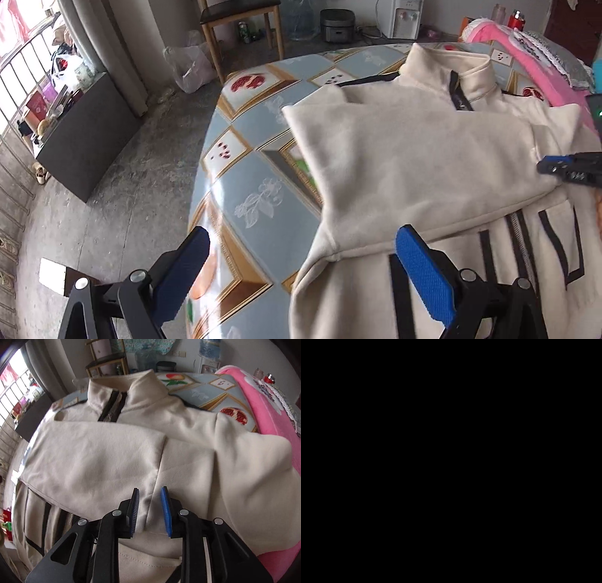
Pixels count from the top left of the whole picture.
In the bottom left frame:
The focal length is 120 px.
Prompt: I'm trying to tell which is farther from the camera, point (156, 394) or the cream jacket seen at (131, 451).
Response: Point (156, 394) is the more distant one.

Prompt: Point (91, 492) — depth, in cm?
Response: Roughly 13.3 cm from the viewpoint.

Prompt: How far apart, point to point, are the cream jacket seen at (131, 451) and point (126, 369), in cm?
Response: 114.1 cm

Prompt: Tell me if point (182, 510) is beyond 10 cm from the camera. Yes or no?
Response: no

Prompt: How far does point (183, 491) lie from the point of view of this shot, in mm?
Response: About 121 mm.

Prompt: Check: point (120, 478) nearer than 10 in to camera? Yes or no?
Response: yes

